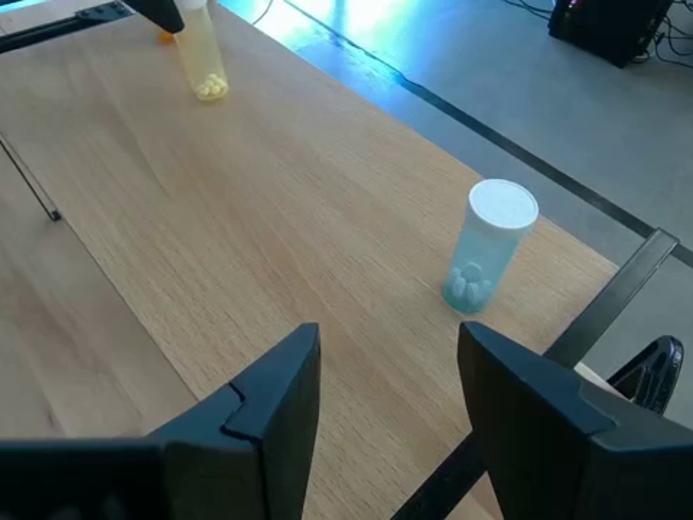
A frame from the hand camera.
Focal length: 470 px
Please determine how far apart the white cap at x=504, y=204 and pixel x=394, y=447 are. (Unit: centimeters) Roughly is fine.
10cm.
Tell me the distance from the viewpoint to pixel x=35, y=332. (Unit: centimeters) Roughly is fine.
36cm.
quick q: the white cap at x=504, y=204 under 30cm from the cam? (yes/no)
Yes.
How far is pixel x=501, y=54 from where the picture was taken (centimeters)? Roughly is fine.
232cm.
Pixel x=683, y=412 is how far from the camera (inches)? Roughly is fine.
48in.
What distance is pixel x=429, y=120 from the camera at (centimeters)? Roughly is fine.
196cm.
